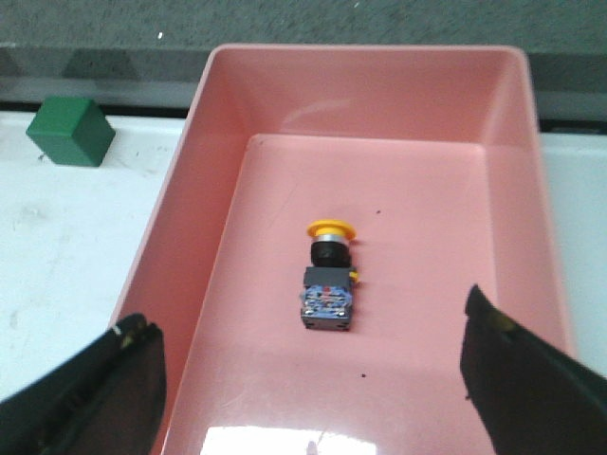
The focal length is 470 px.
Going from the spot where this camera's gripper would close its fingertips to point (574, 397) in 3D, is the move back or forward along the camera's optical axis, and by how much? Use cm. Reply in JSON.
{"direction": "back", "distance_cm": 4.4}

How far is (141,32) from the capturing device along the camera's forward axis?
1.362ft

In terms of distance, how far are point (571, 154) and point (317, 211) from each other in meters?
0.225

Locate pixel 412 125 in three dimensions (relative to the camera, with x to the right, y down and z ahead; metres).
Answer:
(0.098, -0.080, 0.412)

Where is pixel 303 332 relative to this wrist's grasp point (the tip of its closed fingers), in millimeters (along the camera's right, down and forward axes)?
(-1, 54, 229)

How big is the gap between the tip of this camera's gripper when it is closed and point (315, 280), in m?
0.217

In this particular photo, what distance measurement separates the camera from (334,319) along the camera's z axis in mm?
320

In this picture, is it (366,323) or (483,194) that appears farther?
(483,194)

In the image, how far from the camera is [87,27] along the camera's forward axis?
0.429 metres

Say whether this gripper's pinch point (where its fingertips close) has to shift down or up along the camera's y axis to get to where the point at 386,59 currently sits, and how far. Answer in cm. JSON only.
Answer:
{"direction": "up", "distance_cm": 15.1}

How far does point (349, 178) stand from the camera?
16.29 inches

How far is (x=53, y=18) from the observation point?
1.450 feet

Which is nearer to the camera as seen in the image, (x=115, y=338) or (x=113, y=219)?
(x=115, y=338)

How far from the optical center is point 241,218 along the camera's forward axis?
40.4 cm

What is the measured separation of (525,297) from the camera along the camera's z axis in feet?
0.937

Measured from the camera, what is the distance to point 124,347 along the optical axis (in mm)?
96

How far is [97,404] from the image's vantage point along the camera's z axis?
0.086 meters

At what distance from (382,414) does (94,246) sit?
0.902 feet

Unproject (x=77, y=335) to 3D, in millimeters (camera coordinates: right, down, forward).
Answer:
(-174, 93, 368)

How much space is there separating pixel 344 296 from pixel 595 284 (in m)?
0.186

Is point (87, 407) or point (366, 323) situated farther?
point (366, 323)

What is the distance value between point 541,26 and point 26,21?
1.490 feet

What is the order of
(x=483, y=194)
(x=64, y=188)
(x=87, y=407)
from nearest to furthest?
(x=87, y=407) → (x=483, y=194) → (x=64, y=188)

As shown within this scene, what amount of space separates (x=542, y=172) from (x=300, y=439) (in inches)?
8.87

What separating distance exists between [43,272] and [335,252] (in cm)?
25.3

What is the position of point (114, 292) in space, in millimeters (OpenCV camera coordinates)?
(-152, 62, 384)

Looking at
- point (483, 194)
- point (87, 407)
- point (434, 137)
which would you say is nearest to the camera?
point (87, 407)
